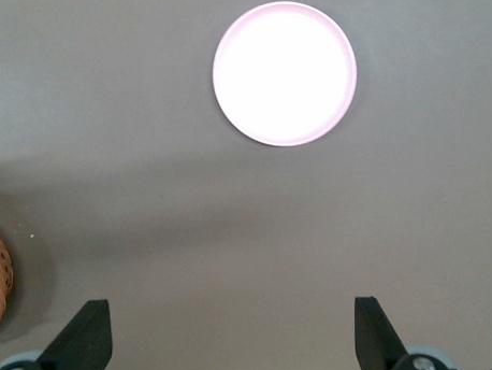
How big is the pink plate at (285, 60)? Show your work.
Physical size ≈ 19.8 cm
Edge pixels: (284, 2), (284, 145)
Size in pixels = 145 - 2 = 143 px
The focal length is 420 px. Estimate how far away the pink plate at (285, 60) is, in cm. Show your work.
Distance from the camera = focal length · physical size / size in pixels = 420 · 19.8 / 143 = 58.2 cm
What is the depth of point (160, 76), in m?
0.605
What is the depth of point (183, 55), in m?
0.600
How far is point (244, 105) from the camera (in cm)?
59.7
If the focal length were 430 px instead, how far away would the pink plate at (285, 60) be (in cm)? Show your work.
Distance from the camera = focal length · physical size / size in pixels = 430 · 19.8 / 143 = 59.5 cm
